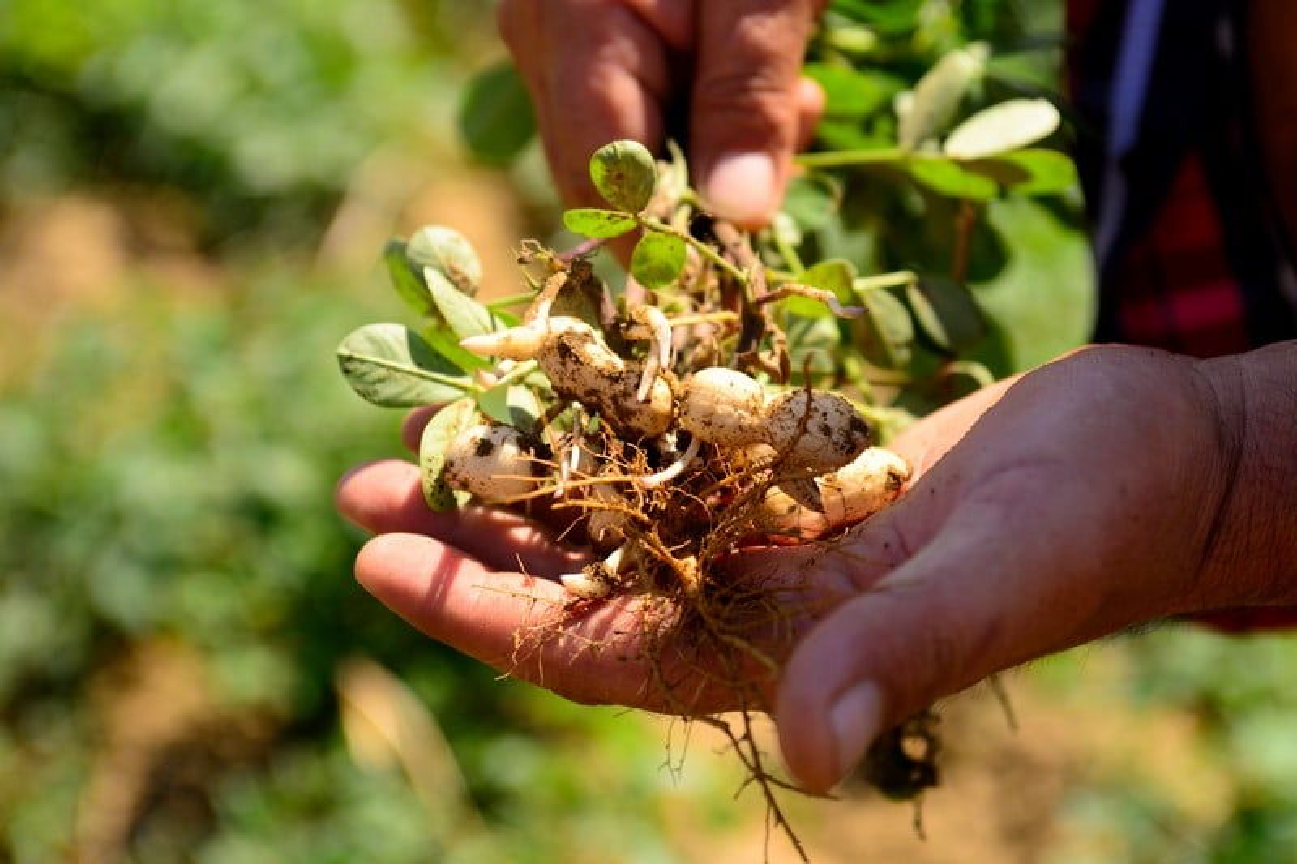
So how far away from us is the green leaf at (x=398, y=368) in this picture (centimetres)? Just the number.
36.4
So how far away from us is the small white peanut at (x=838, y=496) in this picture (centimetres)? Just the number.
35.5
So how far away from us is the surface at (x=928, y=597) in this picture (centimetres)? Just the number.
28.9
